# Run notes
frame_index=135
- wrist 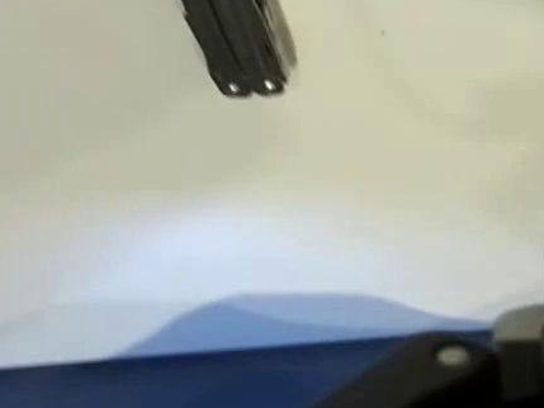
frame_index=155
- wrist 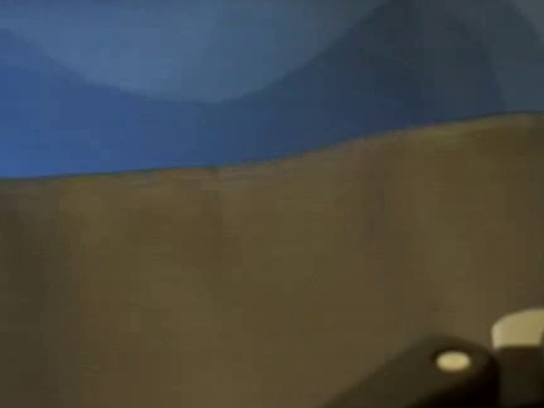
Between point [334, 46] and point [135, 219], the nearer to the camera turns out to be point [135, 219].
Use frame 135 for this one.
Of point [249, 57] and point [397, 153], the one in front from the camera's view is point [249, 57].
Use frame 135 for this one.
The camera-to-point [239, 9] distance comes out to 369 millimeters.
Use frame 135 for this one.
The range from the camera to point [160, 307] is 575 millimeters.
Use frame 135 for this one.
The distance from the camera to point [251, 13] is 369 millimeters.
